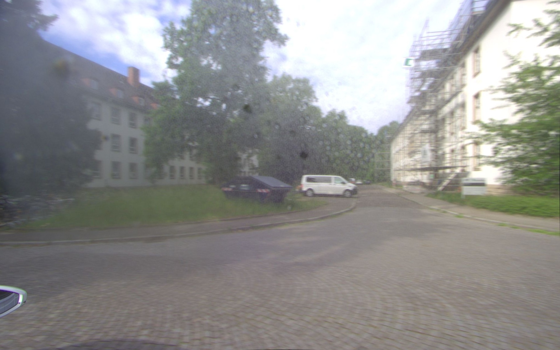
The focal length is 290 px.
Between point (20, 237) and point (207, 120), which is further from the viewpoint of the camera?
point (207, 120)

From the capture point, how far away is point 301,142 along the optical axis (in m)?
43.5

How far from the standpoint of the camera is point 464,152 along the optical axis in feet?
82.5

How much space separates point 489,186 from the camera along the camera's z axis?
19842 millimetres

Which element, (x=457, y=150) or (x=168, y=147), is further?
(x=168, y=147)

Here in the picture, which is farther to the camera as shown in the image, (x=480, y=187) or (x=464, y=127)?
(x=464, y=127)

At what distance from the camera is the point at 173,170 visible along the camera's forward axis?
50.2 metres

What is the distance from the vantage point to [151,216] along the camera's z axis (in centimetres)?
1075

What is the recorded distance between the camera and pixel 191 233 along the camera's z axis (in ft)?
29.2

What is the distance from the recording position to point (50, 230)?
364 inches

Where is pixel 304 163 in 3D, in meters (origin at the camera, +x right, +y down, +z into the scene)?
(3.45, -2.29, 40.36)

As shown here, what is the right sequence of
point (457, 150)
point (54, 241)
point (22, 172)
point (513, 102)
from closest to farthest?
1. point (54, 241)
2. point (513, 102)
3. point (22, 172)
4. point (457, 150)

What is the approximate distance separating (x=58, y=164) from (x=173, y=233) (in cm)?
1856

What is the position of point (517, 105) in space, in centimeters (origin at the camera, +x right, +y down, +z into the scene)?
(1384, -423, 1673)

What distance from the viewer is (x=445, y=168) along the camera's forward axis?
26822 mm

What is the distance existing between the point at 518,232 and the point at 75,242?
43.1 ft

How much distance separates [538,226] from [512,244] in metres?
3.74

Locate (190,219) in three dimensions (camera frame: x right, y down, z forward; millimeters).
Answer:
(-3355, 1406, 10717)

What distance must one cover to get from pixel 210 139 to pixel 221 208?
1830cm

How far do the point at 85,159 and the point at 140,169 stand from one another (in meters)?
20.1

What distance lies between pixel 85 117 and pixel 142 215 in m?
16.0

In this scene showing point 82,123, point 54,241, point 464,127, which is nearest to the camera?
point 54,241

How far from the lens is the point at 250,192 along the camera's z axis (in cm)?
1402
